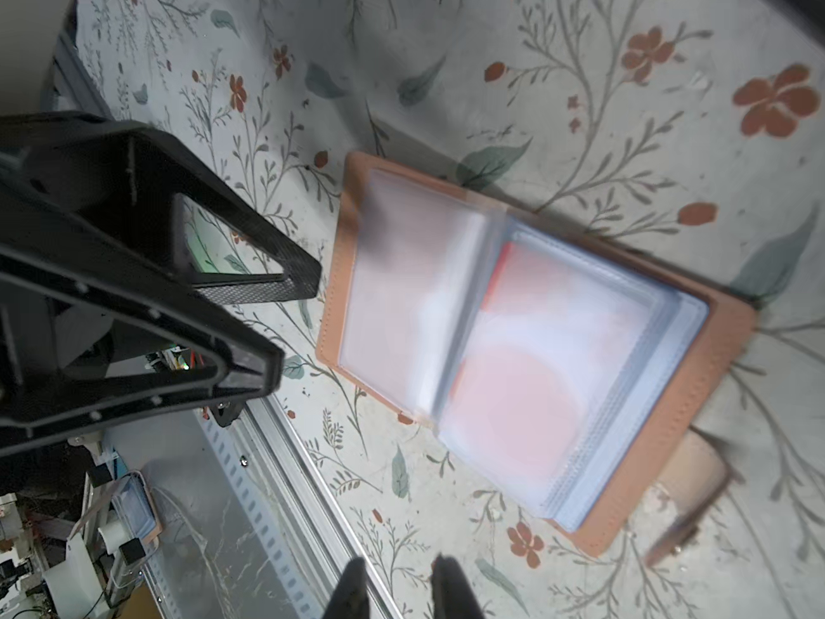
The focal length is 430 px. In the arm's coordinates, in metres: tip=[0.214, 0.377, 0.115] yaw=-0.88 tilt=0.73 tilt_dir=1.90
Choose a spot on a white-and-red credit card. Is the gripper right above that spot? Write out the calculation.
White-and-red credit card: pixel (529, 364)
Spot straight below the gripper: (548, 439)
Offset right in the picture ≈ -0.009 m
Offset up in the picture ≈ 0.025 m
Picture right, in the arm's axes = (cos(yaw), sin(yaw)) = (cos(-0.88), sin(-0.88)) = (0.637, -0.771)
Picture up, in the arm's axes = (-sin(yaw), cos(yaw)) = (0.771, 0.637)
Move = offset right × picture right + offset up × picture up = -0.009 × (0.637, -0.771) + 0.025 × (0.771, 0.637) = (0.014, 0.023) m
Target = tip + move = (0.214, 0.377) + (0.014, 0.023) = (0.228, 0.400) m
Distance to move = √(0.014² + 0.023²) = 0.027 m
Lined up (within 0.02 m)? 0.027 ≥ 0.02, so no
